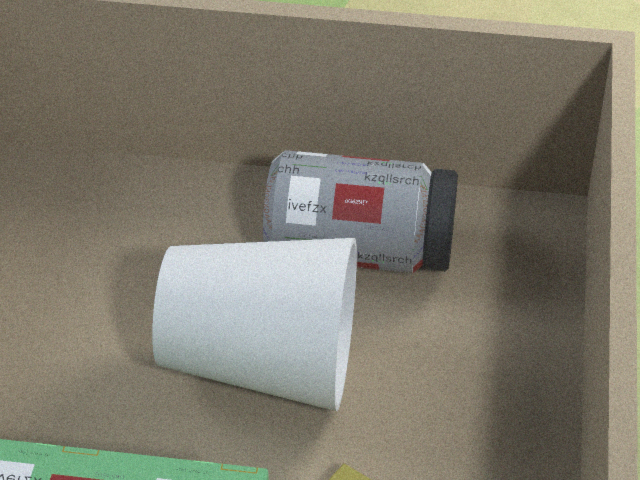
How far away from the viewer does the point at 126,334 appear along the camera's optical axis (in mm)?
890

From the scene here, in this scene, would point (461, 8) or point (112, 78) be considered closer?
point (112, 78)

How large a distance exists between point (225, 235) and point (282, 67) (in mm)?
105

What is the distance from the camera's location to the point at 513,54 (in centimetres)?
90.4

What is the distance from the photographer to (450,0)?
112.0cm

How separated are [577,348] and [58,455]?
31.3 cm

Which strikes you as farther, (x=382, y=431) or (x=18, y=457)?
(x=382, y=431)

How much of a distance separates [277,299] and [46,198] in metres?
0.23

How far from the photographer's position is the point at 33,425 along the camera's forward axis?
0.84 metres

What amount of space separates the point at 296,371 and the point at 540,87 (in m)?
0.24

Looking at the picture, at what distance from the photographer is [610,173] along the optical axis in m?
0.82

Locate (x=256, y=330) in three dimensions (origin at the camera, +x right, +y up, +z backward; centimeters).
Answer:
(-3.2, -4.5, -79.9)

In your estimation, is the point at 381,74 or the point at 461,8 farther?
the point at 461,8

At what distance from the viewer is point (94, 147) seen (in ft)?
3.28

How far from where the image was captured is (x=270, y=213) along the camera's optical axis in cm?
89.0

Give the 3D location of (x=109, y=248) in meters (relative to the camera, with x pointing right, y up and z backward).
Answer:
(-0.124, -0.005, -0.939)

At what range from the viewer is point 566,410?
2.795ft
